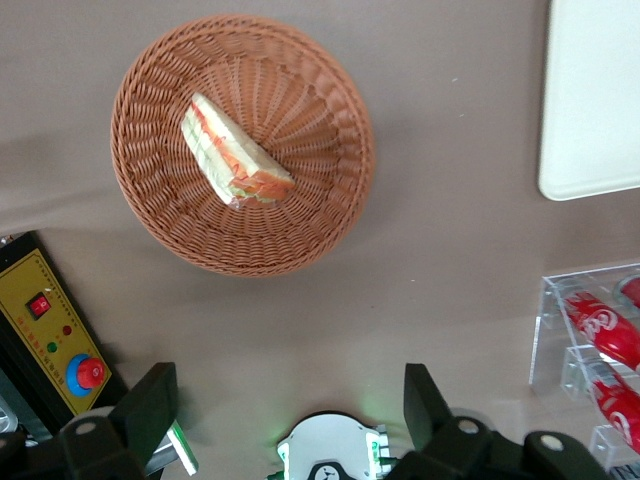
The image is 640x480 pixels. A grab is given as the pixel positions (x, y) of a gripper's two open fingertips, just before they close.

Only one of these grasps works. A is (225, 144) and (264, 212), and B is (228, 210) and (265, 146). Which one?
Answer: B

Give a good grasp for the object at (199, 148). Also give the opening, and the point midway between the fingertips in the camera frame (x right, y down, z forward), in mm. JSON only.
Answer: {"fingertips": [[216, 204], [266, 147]], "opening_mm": 79, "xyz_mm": [-82, -68, 386]}

